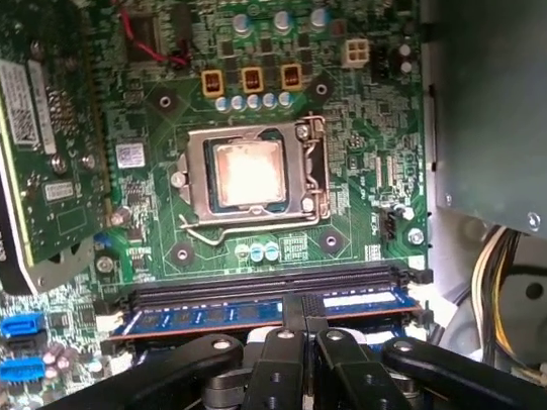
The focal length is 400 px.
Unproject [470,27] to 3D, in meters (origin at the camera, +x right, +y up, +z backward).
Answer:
(0.082, 0.073, -0.164)

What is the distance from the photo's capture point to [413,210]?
20.2cm

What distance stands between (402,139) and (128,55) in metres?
0.14

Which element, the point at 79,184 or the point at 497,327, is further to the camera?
the point at 497,327

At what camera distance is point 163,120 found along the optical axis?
19.1cm

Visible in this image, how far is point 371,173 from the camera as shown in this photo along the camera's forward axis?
0.654 ft

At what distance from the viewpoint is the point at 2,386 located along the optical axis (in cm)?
20.4

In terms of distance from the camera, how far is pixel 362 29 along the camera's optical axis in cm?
18.9

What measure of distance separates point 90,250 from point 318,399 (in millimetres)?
115

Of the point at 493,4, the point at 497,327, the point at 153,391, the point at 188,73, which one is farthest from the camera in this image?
the point at 497,327

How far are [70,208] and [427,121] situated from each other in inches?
6.67

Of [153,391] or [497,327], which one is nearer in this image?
[153,391]

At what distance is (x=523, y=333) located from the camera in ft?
0.74

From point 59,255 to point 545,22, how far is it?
0.605 ft

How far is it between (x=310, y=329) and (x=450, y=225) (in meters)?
0.12

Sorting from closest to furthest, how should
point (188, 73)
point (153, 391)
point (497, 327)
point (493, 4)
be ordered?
point (153, 391) → point (493, 4) → point (188, 73) → point (497, 327)

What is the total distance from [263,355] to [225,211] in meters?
0.09

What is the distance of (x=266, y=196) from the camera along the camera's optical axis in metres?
0.19

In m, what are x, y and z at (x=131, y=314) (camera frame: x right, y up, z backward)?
(-0.067, -0.052, -0.187)

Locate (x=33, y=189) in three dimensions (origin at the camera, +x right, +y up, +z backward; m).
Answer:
(-0.079, 0.005, -0.130)

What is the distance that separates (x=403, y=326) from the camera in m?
0.19

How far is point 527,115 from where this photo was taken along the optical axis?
5.33 inches
